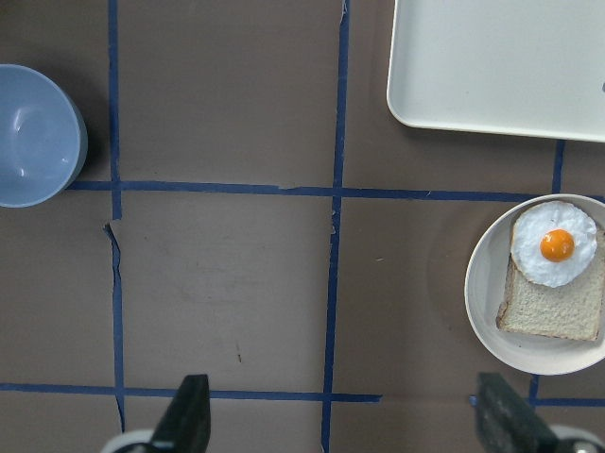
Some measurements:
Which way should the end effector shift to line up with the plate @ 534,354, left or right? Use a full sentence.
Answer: To bring the tool in line with the plate @ 534,354, nudge it right.
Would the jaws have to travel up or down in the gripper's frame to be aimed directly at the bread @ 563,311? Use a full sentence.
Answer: In the tool frame, pointing straight at the bread @ 563,311 requires the gripper to move down.
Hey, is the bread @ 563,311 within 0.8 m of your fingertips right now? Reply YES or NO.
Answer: YES
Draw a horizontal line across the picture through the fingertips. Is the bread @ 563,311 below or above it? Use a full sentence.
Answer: The bread @ 563,311 appears above the fingertips in the picture.
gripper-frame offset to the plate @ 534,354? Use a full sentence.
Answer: In the end effector's own frame, reaching the plate @ 534,354 takes a move of 0.246 m right, 0.123 m down and 0.327 m forward.
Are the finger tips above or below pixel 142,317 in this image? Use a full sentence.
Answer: In the image, the finger tips are below pixel 142,317.
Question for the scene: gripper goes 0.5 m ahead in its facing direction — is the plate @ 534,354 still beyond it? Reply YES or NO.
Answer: NO
